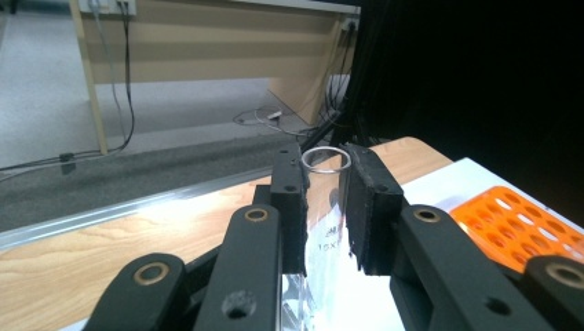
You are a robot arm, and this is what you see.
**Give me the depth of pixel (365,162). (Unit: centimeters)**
The depth is 9.5 centimeters.

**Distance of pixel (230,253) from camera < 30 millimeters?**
no

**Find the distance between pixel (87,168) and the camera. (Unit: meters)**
1.281 meters or so.

